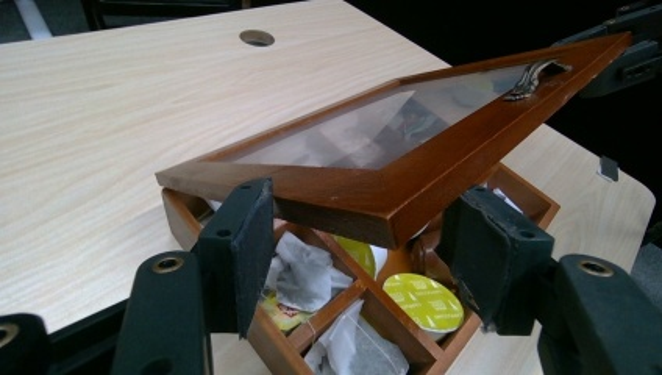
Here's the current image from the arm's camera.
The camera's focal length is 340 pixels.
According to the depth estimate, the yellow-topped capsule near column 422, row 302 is 22.1 cm from the camera.
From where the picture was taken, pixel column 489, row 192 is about 9.1 cm away.
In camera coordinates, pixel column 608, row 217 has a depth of 37.7 cm.
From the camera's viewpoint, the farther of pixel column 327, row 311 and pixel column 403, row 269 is pixel column 403, row 269.
